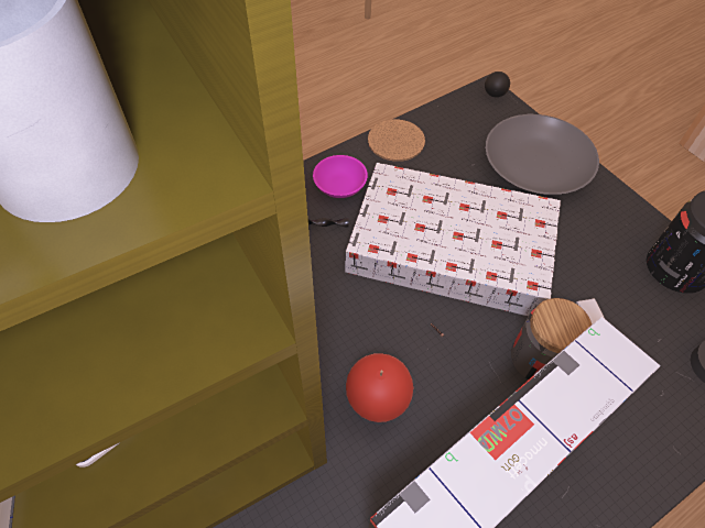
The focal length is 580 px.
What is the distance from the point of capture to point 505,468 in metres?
0.46

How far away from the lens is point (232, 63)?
0.23 meters

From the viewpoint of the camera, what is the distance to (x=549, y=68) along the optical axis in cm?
228.3

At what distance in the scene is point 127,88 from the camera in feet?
0.97

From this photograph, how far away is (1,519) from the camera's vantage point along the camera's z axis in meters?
0.45

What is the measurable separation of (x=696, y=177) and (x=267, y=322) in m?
2.02

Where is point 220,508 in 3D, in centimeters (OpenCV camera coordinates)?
(-14.0, 26.1, 61.3)

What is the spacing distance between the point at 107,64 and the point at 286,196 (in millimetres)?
134

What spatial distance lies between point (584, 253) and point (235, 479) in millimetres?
556

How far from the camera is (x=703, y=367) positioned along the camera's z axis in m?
0.71

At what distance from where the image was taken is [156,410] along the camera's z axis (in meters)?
0.36

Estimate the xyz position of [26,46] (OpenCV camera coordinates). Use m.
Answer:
(-0.107, -0.071, 0.188)

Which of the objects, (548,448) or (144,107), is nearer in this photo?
(144,107)

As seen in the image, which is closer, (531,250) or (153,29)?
(153,29)

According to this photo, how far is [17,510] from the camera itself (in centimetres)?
46.6

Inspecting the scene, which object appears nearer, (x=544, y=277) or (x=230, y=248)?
(x=230, y=248)

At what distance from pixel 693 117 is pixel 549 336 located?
1914 millimetres
